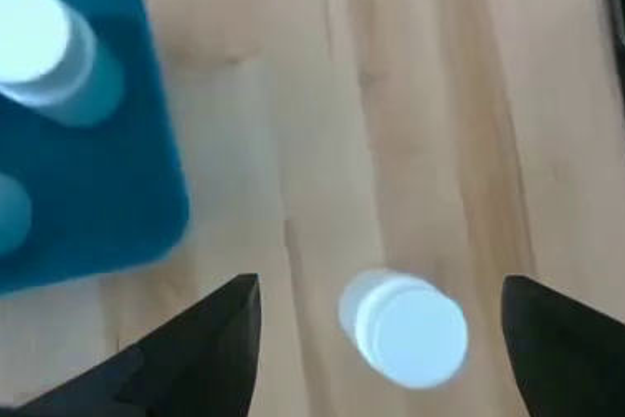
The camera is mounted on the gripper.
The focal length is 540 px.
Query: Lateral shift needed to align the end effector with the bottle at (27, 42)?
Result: left: 0.113 meters
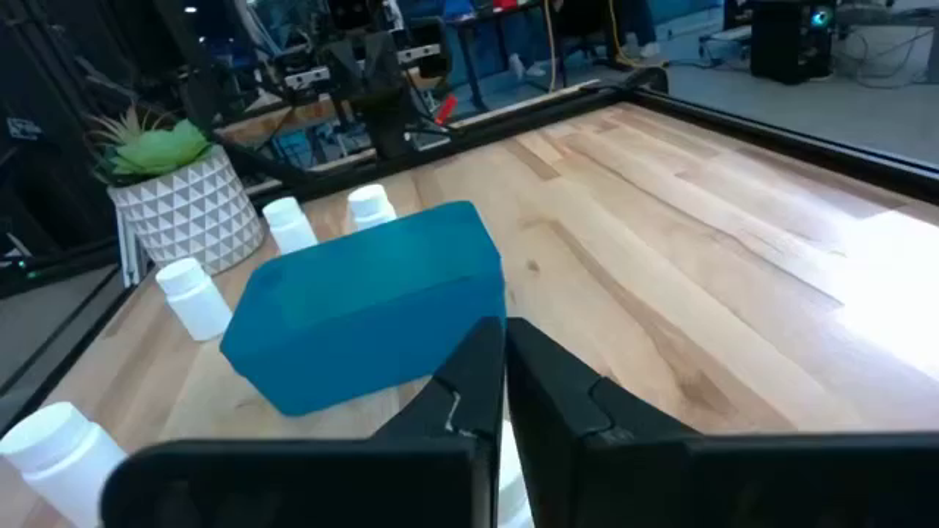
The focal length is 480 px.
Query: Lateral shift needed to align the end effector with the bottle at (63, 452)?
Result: left: 0.235 meters
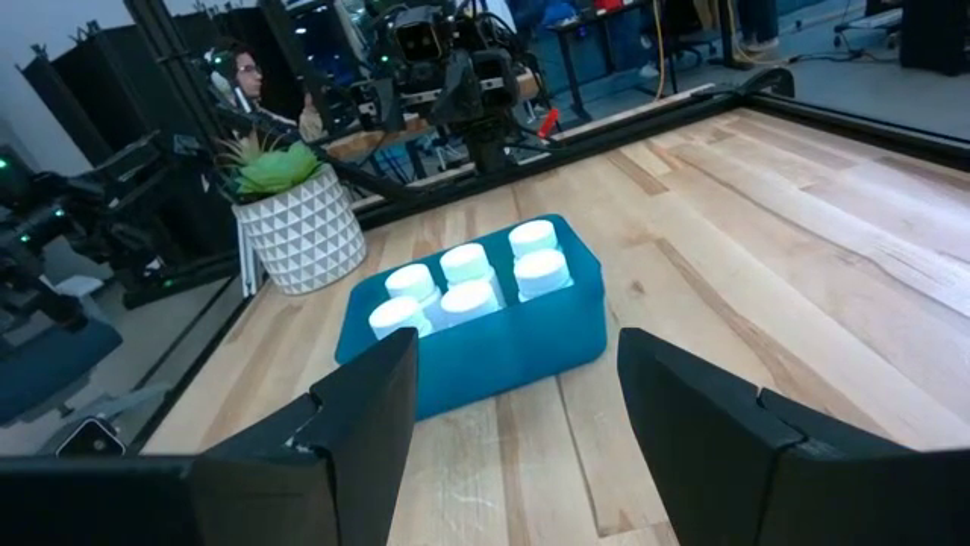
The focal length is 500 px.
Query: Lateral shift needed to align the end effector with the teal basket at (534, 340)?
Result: right: 0.021 meters
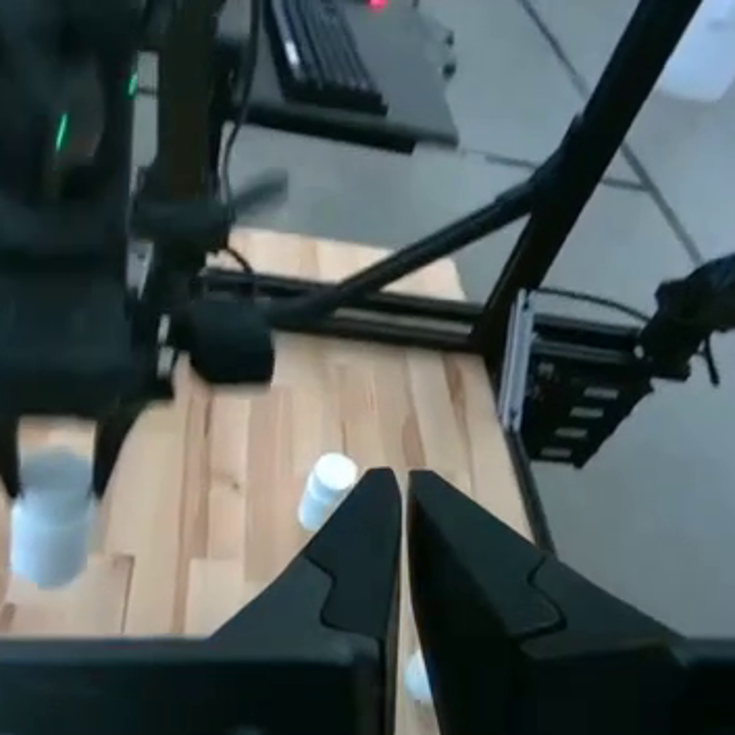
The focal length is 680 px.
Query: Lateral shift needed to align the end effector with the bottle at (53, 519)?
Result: left: 0.156 meters
